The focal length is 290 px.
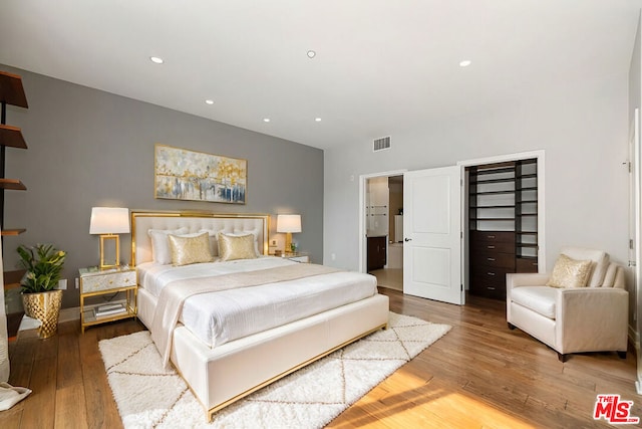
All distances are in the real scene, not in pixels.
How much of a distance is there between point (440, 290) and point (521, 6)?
3.56 meters

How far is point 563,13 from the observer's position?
2.21m

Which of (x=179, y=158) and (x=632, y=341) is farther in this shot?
(x=179, y=158)

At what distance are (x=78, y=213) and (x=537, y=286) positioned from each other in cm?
534

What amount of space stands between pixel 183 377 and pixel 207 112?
11.5 ft

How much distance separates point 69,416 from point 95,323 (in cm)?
162

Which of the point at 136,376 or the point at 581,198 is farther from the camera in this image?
the point at 581,198

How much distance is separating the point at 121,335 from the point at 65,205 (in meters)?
1.64

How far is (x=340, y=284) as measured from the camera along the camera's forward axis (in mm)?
2764

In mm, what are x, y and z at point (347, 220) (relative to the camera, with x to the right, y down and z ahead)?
(537, 122, 5875)

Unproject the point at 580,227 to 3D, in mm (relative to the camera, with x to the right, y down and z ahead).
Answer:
(3004, 151, 3371)

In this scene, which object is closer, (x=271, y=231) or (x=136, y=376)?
(x=136, y=376)

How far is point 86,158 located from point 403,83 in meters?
3.85

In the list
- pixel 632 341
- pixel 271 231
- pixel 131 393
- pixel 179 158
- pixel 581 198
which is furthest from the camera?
pixel 271 231

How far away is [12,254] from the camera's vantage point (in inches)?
119

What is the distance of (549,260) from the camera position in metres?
3.59

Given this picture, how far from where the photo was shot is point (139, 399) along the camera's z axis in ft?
6.41

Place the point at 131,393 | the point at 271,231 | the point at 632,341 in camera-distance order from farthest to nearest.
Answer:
1. the point at 271,231
2. the point at 632,341
3. the point at 131,393

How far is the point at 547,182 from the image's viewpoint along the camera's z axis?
3.62 meters

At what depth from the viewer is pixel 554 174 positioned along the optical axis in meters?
3.57

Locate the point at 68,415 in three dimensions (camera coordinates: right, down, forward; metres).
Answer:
(-1.57, 1.25, 1.81)

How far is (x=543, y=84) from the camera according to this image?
337cm

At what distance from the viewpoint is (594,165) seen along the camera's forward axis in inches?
129
